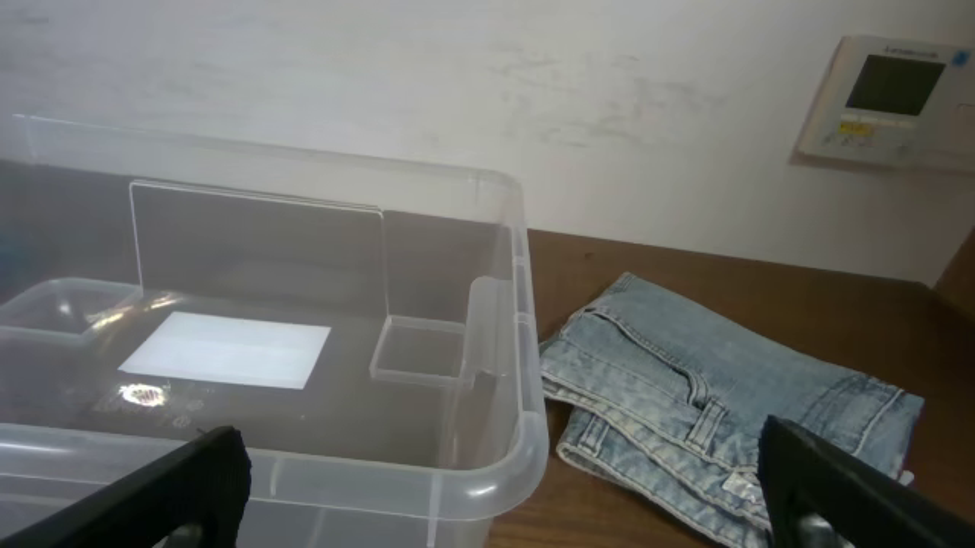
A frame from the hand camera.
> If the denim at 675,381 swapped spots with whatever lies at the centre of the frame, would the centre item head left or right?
Right
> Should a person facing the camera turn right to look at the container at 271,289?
Yes
